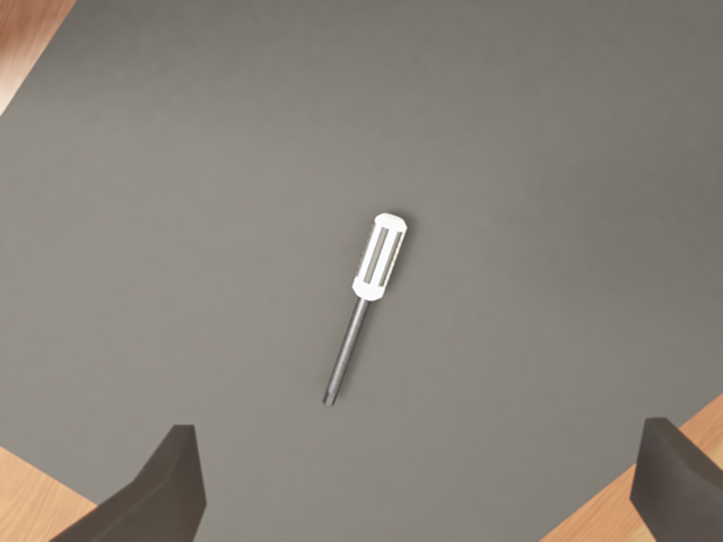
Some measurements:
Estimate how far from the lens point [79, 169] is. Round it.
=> About 11in from the camera.
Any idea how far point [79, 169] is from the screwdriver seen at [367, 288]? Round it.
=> Roughly 7in in a straight line.
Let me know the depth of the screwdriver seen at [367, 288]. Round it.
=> The depth is 12in.
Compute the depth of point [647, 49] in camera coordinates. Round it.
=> Looks like 11in.
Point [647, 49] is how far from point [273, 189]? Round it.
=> Best guess: 9in.
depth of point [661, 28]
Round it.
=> Approximately 11in.
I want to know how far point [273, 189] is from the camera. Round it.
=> Depth: 12in.
